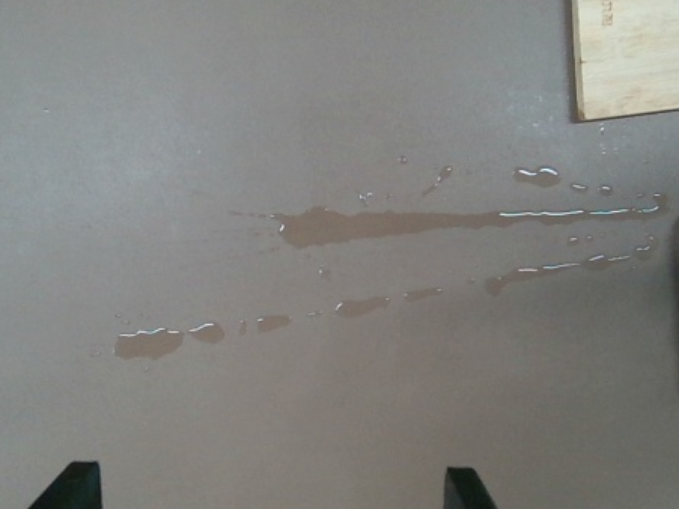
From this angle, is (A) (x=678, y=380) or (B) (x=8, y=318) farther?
(A) (x=678, y=380)

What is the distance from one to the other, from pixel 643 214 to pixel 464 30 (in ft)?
0.858

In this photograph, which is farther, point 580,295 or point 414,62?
point 580,295

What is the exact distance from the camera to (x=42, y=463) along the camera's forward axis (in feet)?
2.038

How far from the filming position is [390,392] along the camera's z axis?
24.69 inches

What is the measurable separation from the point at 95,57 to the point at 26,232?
0.628ft

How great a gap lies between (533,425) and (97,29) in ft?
2.002

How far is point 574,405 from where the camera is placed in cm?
63.7

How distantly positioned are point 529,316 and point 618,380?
123mm

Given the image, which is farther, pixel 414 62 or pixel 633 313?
pixel 633 313

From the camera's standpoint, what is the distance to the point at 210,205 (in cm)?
59.4

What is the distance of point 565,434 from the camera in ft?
2.104

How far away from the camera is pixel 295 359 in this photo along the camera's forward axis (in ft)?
2.028

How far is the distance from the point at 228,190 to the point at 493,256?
0.922 feet

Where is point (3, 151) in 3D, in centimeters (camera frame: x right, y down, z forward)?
(-34.1, -10.5, 57.7)

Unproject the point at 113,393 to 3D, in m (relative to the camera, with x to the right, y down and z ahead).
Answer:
(-0.245, 0.151, 0.615)

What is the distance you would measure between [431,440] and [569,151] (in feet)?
1.101

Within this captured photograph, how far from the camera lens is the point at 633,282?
62.2 centimetres

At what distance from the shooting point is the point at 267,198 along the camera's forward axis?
1.952 feet

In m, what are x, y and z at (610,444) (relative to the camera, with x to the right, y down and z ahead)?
(0.297, 0.210, 0.645)

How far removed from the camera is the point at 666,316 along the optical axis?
62.9cm
